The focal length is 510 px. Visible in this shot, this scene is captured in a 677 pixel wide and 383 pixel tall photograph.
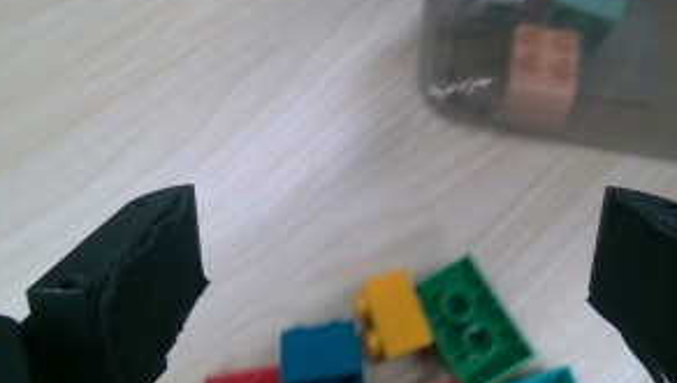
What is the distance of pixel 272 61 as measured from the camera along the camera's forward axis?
0.920 ft

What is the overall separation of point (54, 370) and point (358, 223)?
0.184m

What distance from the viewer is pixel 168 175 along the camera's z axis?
25.8cm

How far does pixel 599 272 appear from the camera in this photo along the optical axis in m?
0.094

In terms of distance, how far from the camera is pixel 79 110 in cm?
27.4

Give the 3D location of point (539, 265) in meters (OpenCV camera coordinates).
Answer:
(0.094, 0.035, 0.233)

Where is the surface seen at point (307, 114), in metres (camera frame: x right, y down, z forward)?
(-0.016, -0.040, 0.267)

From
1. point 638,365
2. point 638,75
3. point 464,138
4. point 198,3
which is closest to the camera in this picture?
point 638,75

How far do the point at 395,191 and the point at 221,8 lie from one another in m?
0.152

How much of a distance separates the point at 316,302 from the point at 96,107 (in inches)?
6.29

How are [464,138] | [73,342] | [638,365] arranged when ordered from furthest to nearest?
1. [464,138]
2. [638,365]
3. [73,342]

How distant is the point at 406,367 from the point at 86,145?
19.6cm

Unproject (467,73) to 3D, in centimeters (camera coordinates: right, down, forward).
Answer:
(5.6, -5.1, 21.7)

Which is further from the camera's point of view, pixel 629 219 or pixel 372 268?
pixel 372 268

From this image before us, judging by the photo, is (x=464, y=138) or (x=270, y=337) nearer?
(x=270, y=337)

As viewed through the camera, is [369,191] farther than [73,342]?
Yes

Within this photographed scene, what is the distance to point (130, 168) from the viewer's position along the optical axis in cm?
26.0

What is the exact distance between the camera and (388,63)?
27.7 cm

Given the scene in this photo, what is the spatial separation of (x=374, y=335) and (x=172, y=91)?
0.171m

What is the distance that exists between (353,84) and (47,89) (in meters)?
0.168

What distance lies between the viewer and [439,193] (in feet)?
0.815

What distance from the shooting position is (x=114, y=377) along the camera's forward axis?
0.222 ft

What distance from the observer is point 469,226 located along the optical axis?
0.241 meters
